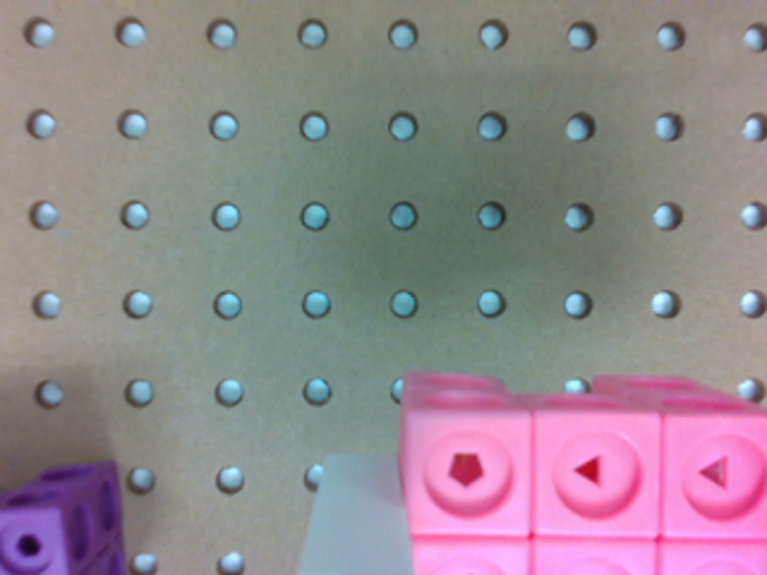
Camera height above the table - 21 centimetres
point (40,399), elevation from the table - 0 centimetres
